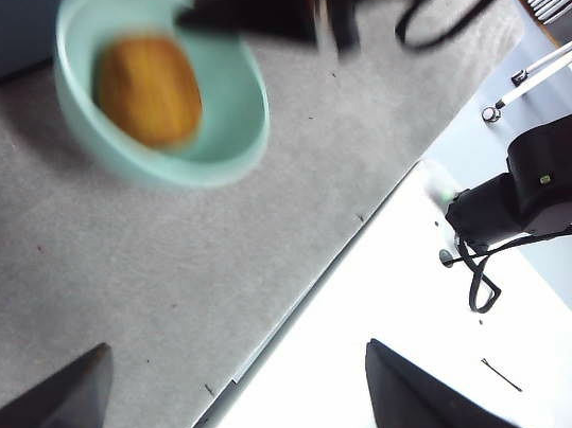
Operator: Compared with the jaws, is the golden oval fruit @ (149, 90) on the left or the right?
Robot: Left.
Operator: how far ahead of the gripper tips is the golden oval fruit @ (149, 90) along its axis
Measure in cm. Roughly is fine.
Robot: 21 centimeters.
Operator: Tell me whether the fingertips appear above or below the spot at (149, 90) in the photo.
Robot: Below.
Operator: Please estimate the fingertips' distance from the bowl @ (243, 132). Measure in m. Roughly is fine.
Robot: 0.23 meters.
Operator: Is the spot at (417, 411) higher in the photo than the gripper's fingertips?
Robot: No.
